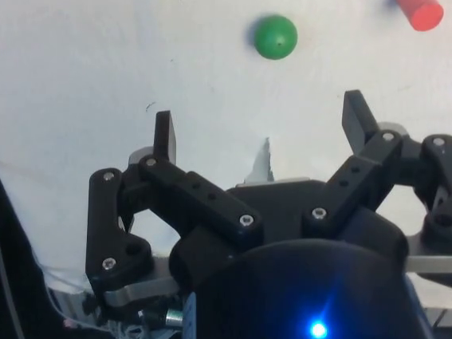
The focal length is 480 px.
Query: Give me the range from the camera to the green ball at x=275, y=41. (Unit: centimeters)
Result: approx. 48.6 centimeters
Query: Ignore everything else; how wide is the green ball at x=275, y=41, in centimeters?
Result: approx. 4.2 centimeters
